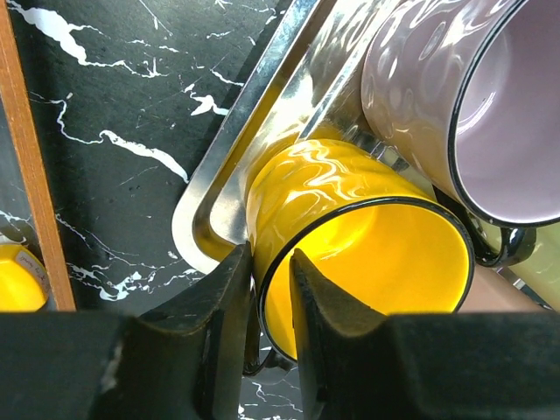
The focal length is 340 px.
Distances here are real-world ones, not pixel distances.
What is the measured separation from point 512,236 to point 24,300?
24.3 cm

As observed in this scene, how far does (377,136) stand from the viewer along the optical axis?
0.182 m

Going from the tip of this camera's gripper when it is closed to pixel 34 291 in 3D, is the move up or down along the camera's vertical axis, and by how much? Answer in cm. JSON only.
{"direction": "down", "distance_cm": 2.5}

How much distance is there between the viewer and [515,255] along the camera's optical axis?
0.479 feet

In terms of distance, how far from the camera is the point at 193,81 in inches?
6.62

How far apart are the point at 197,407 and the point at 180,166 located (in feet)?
0.474

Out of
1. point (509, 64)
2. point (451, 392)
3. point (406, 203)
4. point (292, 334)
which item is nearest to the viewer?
point (451, 392)

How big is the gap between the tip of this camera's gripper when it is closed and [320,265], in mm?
56

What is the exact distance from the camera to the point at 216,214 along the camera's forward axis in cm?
20.3

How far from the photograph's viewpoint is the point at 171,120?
0.574 feet

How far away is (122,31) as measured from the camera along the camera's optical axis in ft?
0.504

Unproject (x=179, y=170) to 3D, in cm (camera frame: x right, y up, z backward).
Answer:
(-5.1, 2.3, -18.8)

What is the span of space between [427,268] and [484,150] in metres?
0.074

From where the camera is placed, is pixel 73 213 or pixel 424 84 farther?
pixel 73 213

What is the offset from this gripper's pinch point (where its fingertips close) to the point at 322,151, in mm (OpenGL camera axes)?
(24, 46, -4)

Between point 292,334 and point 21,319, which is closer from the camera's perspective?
point 21,319

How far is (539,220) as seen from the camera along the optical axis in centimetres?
12.6

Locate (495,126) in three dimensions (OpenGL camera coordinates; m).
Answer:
(0.118, 0.045, -0.180)

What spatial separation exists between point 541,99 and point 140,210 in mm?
212

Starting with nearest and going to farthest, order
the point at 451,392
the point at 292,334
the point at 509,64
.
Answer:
the point at 451,392, the point at 292,334, the point at 509,64

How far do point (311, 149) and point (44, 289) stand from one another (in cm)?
16.6

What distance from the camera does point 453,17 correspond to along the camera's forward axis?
4.32 inches

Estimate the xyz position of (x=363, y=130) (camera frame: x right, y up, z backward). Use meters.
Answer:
(0.051, 0.046, -0.193)

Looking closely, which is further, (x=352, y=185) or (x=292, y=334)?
(x=292, y=334)

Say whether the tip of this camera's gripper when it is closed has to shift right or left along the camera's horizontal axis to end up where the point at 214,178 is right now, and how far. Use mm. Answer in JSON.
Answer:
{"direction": "left", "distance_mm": 30}

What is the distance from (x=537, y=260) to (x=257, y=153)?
14.9cm

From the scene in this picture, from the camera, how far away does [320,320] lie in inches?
2.87
